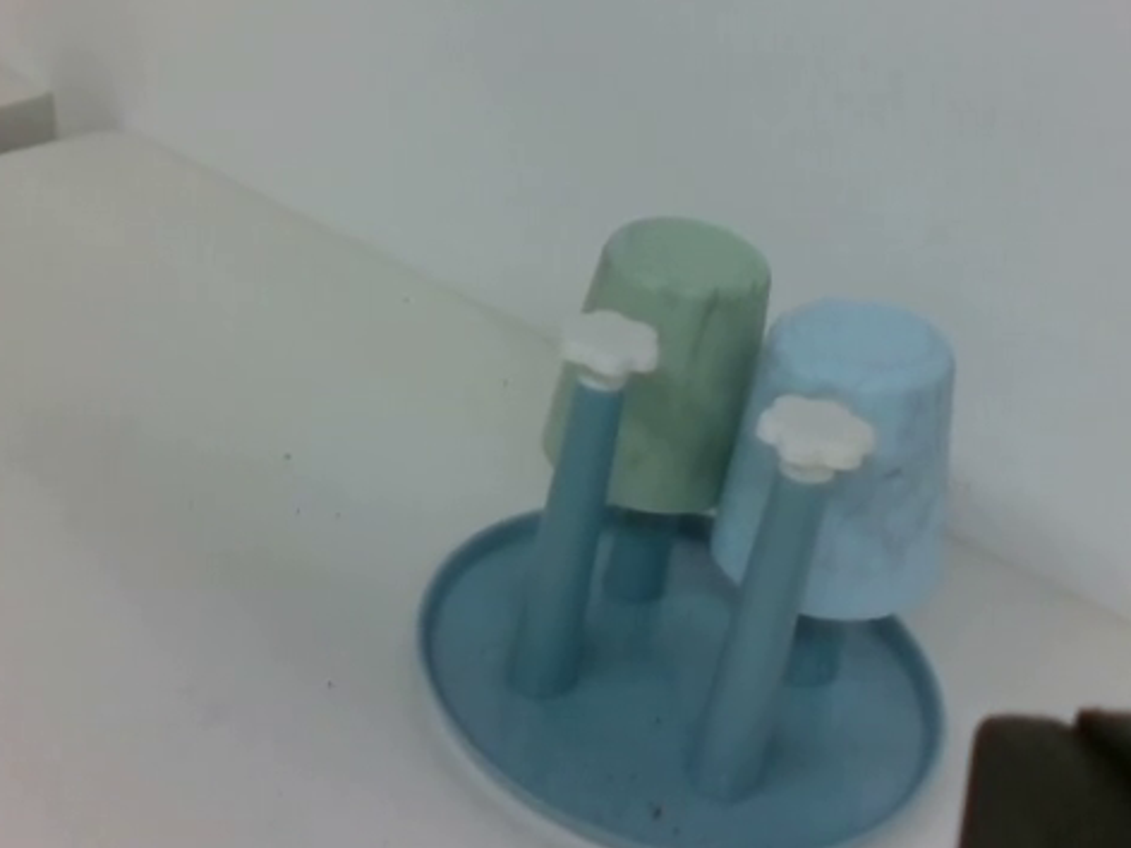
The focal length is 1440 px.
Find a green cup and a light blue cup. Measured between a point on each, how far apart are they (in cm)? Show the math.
Green cup: at (681, 276), depth ≈ 43.6 cm
Light blue cup: at (878, 360), depth ≈ 40.7 cm
Difference across the image ≈ 5.7 cm
Depth difference = 43.6 − 40.7 = 2.9 cm
Total distance = √(difference across the image² + depth difference²) = √(5.7² + 2.9²) = 6.4 cm
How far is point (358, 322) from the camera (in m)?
0.678
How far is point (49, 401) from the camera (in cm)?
59.4
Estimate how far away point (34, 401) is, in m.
0.592
